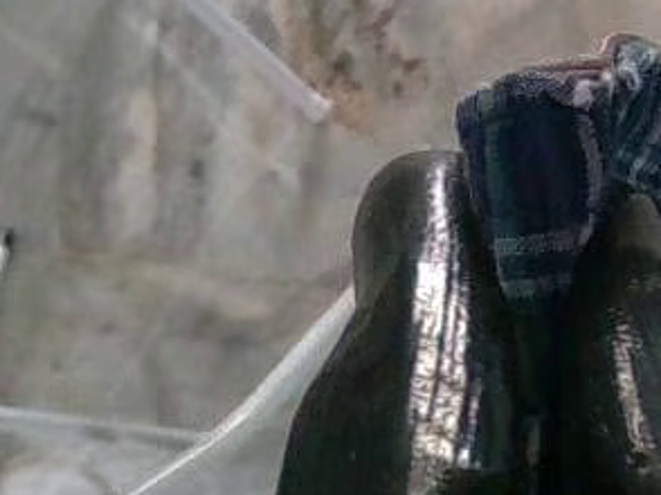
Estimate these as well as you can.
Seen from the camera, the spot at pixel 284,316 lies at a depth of 90.3 centimetres.
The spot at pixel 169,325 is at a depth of 96.8 centimetres.
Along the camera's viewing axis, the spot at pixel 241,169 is 95.1 centimetres out.
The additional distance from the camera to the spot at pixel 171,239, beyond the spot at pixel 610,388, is 91.9 centimetres.
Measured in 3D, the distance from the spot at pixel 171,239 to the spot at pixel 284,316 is 16.0 centimetres.
